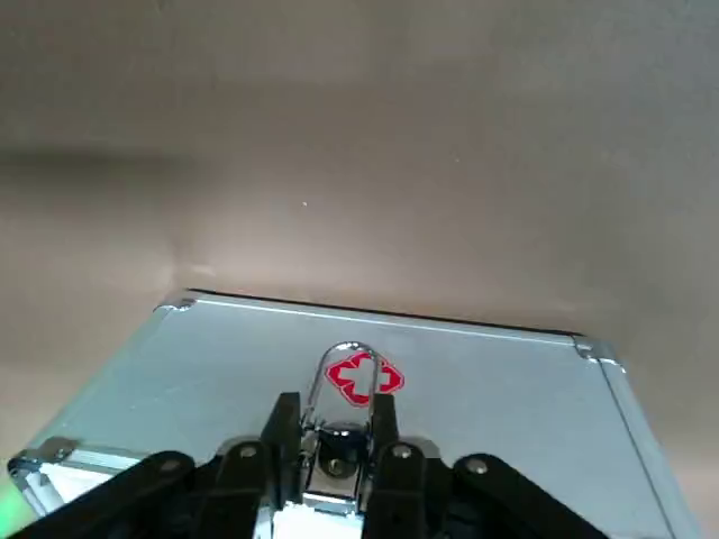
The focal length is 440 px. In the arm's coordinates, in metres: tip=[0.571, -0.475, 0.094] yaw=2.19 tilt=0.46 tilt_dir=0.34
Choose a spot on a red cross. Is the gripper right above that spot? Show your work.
Red cross: pixel (391, 378)
Going straight down, the gripper lands at: (338, 416)
Gap right in the image ≈ 0.016 m
Gap up in the image ≈ -0.017 m, ignoring height (the point only appears above the landing spot because of the viewpoint)
Image right, in the arm's axes = (cos(yaw), sin(yaw)) = (cos(2.19), sin(2.19)) = (-0.580, 0.814)
Image up, in the arm's axes = (-sin(yaw), cos(yaw)) = (-0.814, -0.580)
Move = gap right × image right + gap up × image up = 0.016 × (-0.580, 0.814) + (-0.017) × (-0.814, -0.580) = (0.005, 0.023) m
New position = tip + move = (0.571, -0.475) + (0.005, 0.023) = (0.576, -0.452) m
Length of the move = √(0.005² + 0.023²) = 0.024 m
Lined up (within 0.02 m)? 0.024 ≥ 0.02, so no
